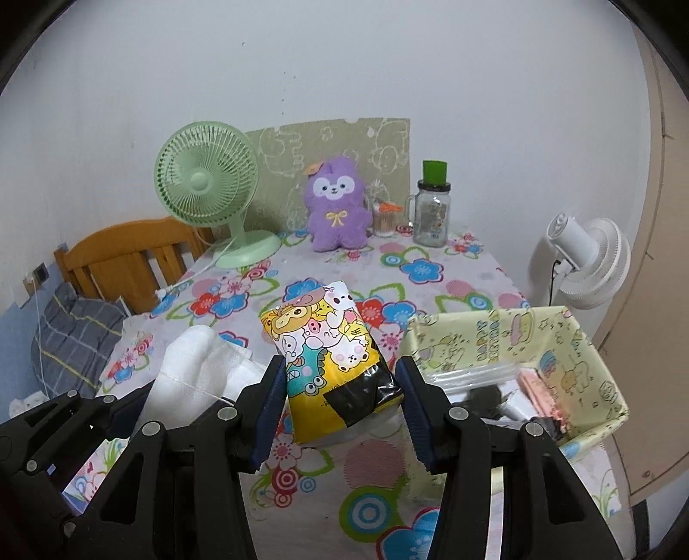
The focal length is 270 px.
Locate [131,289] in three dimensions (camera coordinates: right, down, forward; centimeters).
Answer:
(-80.7, -2.3, 77.9)

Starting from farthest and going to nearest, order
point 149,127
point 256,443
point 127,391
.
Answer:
point 149,127 > point 127,391 > point 256,443

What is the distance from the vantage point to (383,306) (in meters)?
0.41

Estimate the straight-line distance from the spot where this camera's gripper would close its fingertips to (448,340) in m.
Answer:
0.15

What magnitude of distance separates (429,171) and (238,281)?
446 mm

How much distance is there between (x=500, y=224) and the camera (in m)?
0.66

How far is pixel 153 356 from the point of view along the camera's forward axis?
0.34m

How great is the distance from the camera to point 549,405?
20.2 centimetres

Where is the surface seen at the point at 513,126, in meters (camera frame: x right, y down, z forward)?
(0.455, -0.449, 0.485)

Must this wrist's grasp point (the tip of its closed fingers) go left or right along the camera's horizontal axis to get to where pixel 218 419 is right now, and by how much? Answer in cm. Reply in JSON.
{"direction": "left", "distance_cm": 4.1}

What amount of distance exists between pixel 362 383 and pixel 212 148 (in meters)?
0.47

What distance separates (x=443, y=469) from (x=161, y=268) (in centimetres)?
93.5

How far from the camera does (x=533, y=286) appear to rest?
2.531 ft

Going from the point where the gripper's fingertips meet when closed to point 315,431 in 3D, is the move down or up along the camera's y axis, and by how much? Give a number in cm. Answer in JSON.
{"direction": "down", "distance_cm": 1.9}

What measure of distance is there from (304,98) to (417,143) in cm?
29.5

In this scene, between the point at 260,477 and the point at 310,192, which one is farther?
the point at 310,192

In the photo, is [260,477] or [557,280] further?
[557,280]

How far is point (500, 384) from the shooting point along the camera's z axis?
253mm

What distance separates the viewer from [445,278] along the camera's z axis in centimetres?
45.6

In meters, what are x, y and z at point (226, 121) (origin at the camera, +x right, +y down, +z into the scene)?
(-0.292, -0.440, 0.519)

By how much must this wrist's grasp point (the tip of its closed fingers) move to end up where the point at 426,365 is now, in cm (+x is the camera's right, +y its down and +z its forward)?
(8.7, 3.6, 13.2)

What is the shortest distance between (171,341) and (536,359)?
0.53 meters

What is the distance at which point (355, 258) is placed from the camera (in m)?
0.54

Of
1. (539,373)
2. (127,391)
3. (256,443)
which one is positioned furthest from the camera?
(127,391)

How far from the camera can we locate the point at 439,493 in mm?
114

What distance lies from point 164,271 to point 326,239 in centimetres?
59.2

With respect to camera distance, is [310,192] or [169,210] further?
[310,192]
